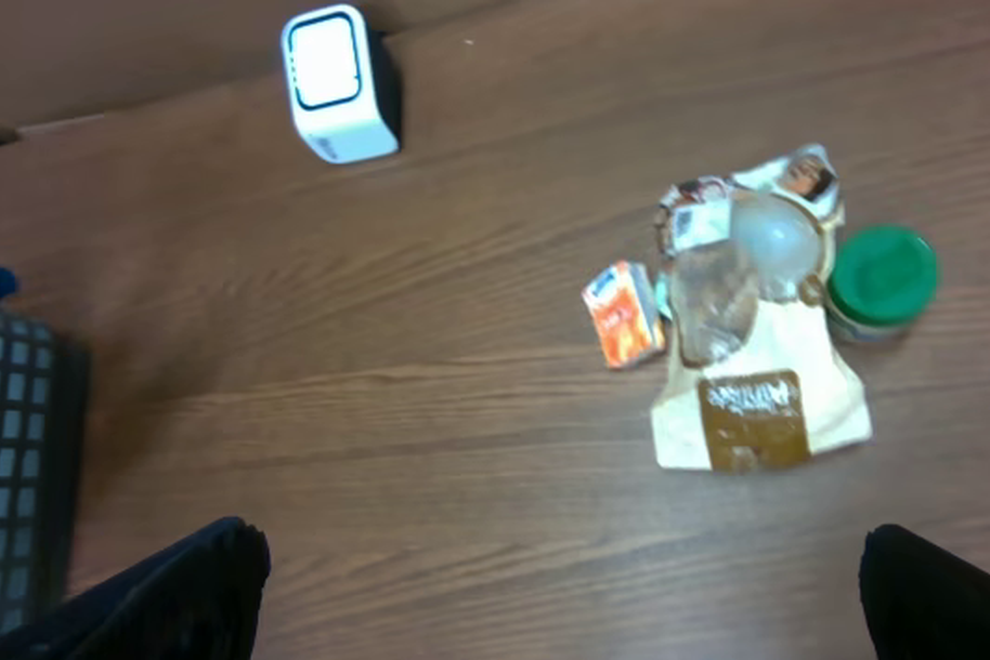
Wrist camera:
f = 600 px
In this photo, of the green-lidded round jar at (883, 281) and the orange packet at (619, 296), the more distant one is the orange packet.
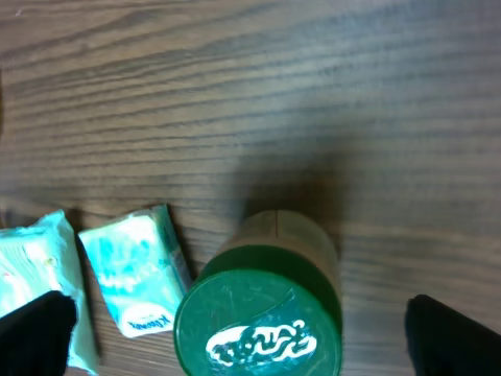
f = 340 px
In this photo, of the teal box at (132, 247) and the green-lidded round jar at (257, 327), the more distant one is the teal box.
